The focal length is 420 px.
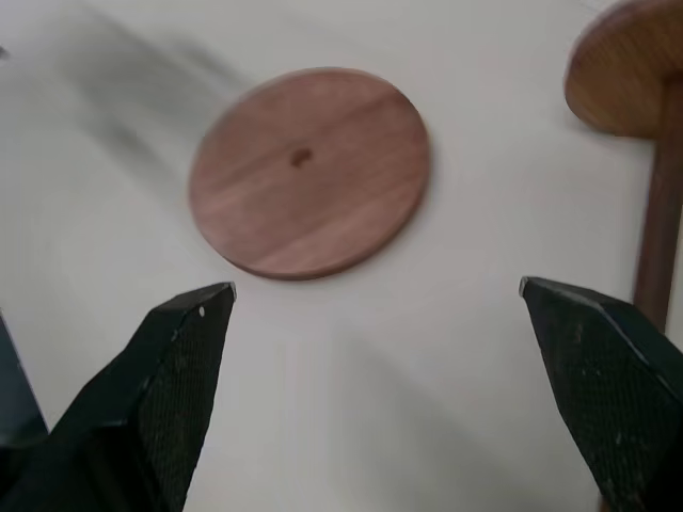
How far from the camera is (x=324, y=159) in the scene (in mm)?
237

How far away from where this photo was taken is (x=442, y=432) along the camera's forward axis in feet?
0.506

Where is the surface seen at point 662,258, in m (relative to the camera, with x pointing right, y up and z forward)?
(0.125, 0.000, 0.161)

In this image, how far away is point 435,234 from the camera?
0.216 meters

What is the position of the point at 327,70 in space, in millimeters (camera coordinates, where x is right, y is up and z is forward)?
(-8, 119, 265)

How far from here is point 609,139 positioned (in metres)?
0.219

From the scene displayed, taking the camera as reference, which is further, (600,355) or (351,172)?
(351,172)

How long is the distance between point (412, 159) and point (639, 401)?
18.0cm

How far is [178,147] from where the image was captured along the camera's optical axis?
278 millimetres

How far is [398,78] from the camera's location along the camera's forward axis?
0.865 ft

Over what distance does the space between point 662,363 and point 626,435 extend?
0.013 metres

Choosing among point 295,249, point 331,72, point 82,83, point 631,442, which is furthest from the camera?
point 82,83

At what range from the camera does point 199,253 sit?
0.240 meters

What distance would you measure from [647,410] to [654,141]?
0.687 feet

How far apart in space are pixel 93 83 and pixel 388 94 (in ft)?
0.805

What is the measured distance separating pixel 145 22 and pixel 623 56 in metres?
0.355

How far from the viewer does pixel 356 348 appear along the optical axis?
0.198m

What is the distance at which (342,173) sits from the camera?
0.757ft

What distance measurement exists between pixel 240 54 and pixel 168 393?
300 mm

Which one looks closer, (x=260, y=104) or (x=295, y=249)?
(x=295, y=249)

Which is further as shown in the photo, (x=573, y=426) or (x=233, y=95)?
(x=233, y=95)

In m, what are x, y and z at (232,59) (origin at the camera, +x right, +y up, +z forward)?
(-0.080, 0.147, 0.305)

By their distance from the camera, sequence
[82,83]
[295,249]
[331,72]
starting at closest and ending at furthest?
[295,249] → [331,72] → [82,83]
